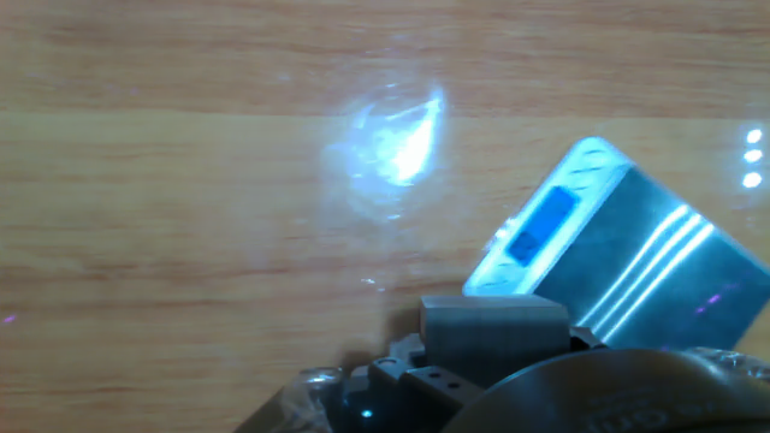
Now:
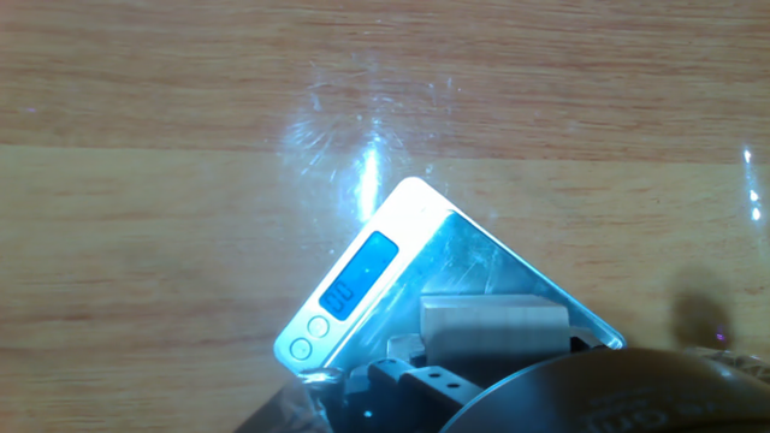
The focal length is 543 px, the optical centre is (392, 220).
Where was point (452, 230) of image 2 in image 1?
[632, 183]
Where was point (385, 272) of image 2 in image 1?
[567, 223]
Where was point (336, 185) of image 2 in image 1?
[514, 145]
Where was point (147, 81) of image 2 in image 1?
[335, 51]
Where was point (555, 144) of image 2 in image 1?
[714, 104]
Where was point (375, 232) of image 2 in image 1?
[555, 188]
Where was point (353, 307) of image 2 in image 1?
[540, 254]
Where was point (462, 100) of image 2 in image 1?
[629, 64]
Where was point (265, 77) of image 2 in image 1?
[445, 45]
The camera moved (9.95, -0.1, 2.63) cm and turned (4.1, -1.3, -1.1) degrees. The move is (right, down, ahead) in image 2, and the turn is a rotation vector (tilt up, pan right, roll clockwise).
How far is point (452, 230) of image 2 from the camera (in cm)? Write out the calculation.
Same point in image 1: (632, 183)
Lens distortion: small
Corrected for the turn = (632, 183) rotated by (-4.1, 1.3, 1.1) degrees = (647, 226)
Shift in x = 647 − 452 = 195 px
Pixels from centre = 647 − 392 = 255 px
Depth = (focal length × move right − pixels from centre × move ahead) / shift = (543 × 9.95 − 255 × 2.63) / 195 = (5402.85 − 670.65) / 195 = 4732.2 / 195 = 24.3 cm
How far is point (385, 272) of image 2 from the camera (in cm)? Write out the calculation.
Same point in image 1: (567, 223)
Lens distortion: small
Corrected for the turn = (567, 223) rotated by (-4.1, 1.3, 1.1) degrees = (581, 266)
Shift in x = 581 − 385 = 196 px
Pixels from centre = 581 − 392 = 189 px
Depth = (focal length × move right − pixels from centre × move ahead) / shift = (543 × 9.95 − 189 × 2.63) / 196 = (5402.85 − 497.07) / 196 = 4905.78 / 196 = 25.0 cm
